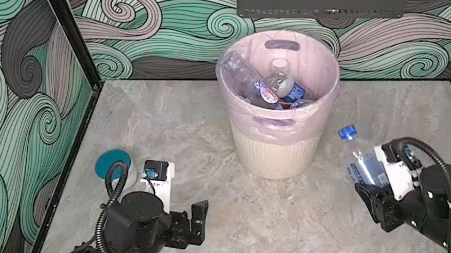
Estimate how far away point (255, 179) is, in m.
1.013
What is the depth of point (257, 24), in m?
1.119
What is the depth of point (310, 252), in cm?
88.7
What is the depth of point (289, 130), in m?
0.783
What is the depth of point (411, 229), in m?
0.923
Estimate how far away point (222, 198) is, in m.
0.976
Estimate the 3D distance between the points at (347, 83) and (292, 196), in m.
0.444
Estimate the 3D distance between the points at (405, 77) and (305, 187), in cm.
55.1
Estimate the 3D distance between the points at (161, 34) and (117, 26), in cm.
12.4
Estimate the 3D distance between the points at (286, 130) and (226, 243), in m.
0.324
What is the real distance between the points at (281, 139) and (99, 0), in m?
0.650
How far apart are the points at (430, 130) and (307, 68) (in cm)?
43.0
